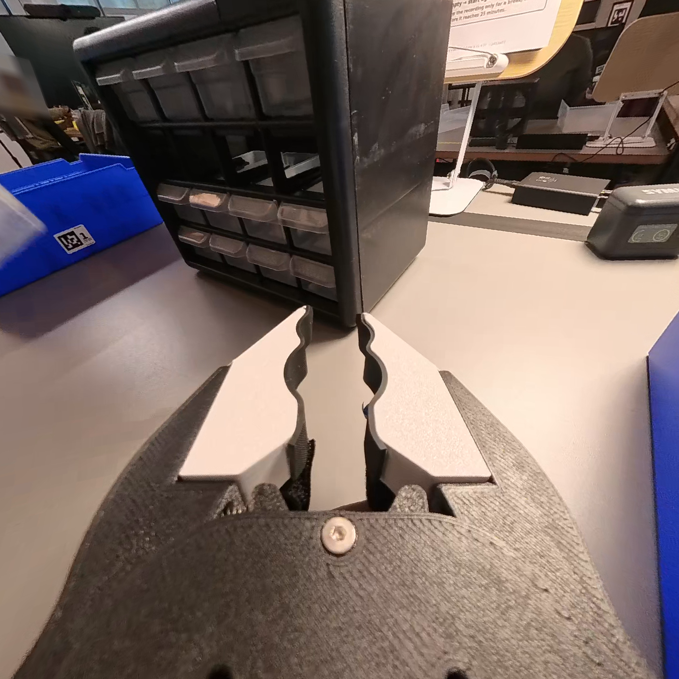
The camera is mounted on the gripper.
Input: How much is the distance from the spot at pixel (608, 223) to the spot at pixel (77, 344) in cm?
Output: 56.8
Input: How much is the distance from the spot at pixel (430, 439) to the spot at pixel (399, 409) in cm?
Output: 1.2
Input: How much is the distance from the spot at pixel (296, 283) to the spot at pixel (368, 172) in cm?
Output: 12.3
